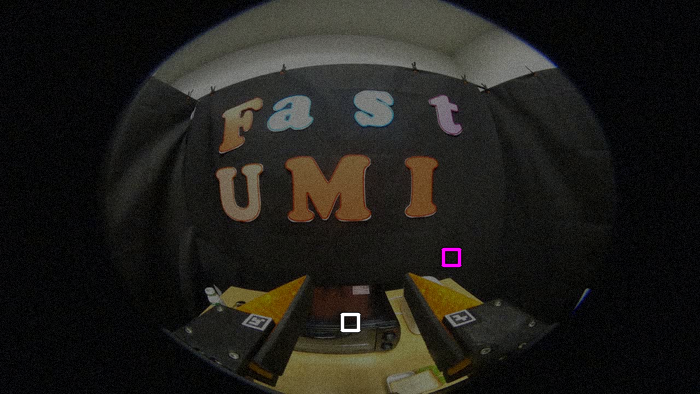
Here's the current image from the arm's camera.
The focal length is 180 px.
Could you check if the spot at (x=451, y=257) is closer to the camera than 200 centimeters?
yes
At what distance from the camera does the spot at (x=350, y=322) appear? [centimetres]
30.4
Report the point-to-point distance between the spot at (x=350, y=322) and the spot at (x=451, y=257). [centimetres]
66.9
